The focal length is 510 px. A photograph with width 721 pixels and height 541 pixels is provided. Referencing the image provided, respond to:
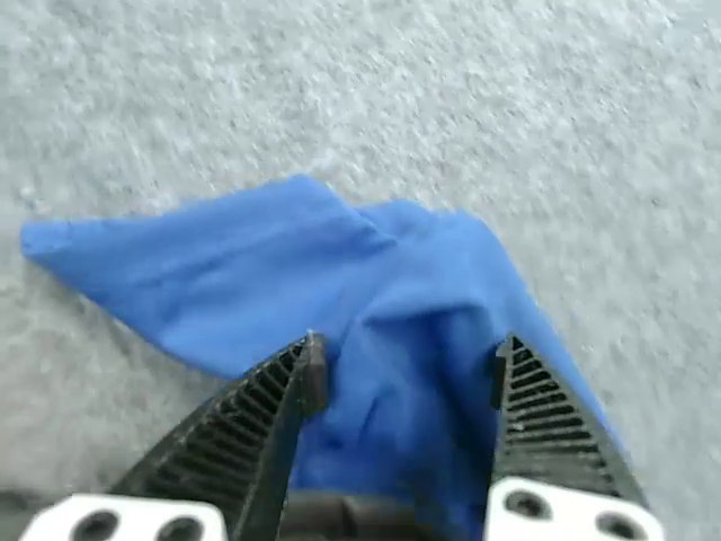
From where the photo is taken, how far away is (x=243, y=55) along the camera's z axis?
0.159 meters

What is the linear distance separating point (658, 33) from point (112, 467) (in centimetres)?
24.6

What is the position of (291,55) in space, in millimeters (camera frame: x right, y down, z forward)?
(-18, -66, 162)

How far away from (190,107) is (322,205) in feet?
0.165

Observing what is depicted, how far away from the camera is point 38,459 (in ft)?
0.448

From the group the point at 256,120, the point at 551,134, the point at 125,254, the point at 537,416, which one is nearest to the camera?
the point at 537,416

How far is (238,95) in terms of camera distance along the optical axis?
0.157 m

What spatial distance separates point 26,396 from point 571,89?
0.664 feet

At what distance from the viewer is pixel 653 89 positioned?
201mm

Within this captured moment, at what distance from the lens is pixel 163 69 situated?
0.498ft

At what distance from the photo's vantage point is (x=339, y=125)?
0.166 metres

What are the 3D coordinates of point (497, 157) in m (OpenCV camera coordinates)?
(0.052, -0.038, 0.181)

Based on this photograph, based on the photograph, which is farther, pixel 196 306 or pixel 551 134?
pixel 551 134

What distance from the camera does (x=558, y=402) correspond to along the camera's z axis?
0.331 ft

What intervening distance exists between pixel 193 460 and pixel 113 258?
2.75 inches

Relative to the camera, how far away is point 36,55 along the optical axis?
143 millimetres

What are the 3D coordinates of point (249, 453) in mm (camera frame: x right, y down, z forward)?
(-17, 33, 90)

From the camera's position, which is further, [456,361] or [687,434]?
[687,434]

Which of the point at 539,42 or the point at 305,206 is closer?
the point at 305,206

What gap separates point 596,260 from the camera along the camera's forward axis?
0.189m

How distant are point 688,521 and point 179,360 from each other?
0.197 metres

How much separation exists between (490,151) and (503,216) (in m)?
0.023

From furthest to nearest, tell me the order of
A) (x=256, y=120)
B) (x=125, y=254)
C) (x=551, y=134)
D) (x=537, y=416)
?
1. (x=551, y=134)
2. (x=256, y=120)
3. (x=125, y=254)
4. (x=537, y=416)
